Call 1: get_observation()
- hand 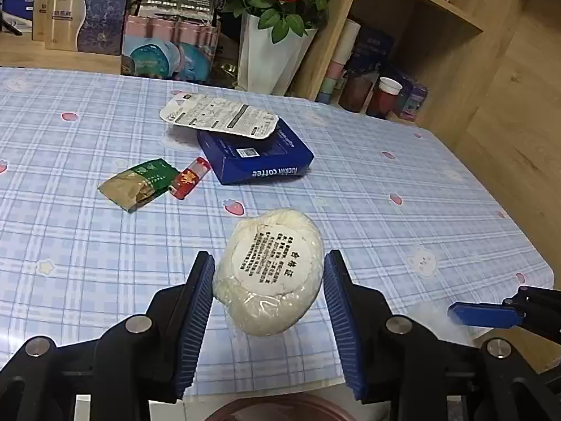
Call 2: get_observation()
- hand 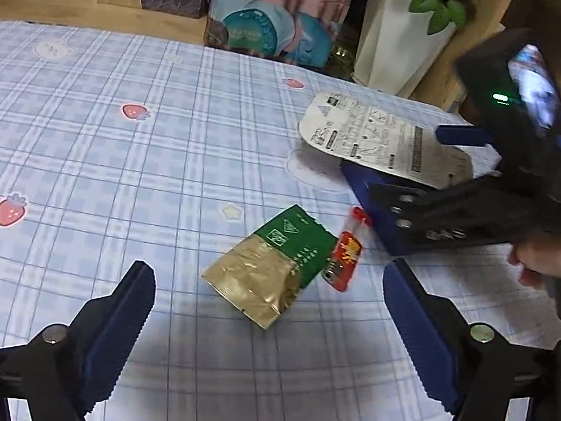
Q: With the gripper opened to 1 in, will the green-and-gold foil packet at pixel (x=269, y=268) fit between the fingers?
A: no
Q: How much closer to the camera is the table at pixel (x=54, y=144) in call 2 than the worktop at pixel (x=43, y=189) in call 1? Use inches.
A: 3.8 in
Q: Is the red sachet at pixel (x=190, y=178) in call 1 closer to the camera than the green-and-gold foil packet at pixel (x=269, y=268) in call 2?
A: no
